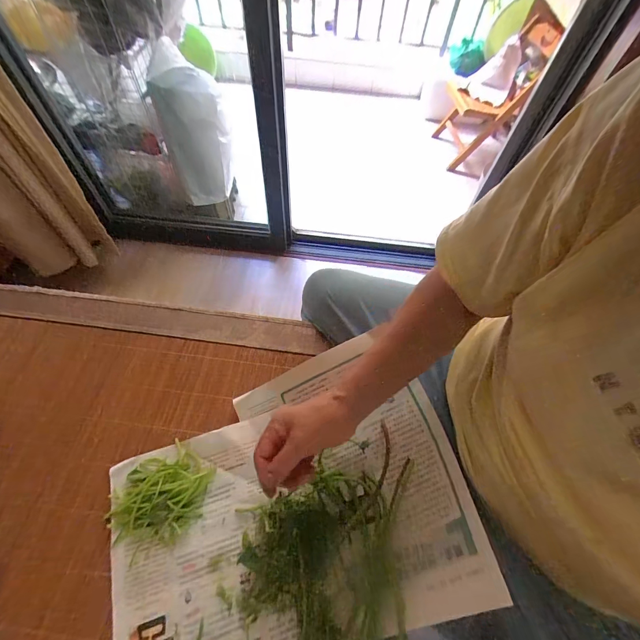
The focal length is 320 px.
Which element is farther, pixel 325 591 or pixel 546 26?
pixel 546 26

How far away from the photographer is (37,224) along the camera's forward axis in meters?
0.980

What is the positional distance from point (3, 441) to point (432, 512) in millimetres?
593

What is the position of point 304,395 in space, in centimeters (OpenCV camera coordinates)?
(-2.3, 11.0, 46.7)

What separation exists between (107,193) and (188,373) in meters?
1.151

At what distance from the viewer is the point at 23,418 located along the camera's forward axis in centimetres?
48.3

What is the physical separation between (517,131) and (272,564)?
124.9 cm

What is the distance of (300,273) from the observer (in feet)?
4.300

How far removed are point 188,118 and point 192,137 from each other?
8.1 cm

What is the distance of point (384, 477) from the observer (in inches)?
16.62

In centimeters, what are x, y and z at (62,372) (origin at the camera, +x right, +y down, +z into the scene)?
(-41.9, 8.6, 52.5)

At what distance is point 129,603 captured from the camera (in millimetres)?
386

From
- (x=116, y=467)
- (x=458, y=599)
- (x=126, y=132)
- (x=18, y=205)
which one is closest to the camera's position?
(x=458, y=599)

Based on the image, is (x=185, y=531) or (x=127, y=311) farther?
(x=127, y=311)

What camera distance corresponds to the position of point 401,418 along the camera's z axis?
44.4cm

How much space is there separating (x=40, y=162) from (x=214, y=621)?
1.155 m

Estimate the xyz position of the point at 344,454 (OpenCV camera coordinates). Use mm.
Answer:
(34, 186, 446)

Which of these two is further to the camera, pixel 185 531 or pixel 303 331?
pixel 303 331

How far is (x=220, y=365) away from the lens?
55.0 cm

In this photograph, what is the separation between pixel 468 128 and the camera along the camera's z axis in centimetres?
198.2

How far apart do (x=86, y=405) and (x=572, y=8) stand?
8.168 ft

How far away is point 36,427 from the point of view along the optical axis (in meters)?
0.485

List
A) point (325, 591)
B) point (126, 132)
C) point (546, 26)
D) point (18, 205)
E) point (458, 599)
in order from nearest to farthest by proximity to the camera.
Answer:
1. point (458, 599)
2. point (325, 591)
3. point (18, 205)
4. point (126, 132)
5. point (546, 26)
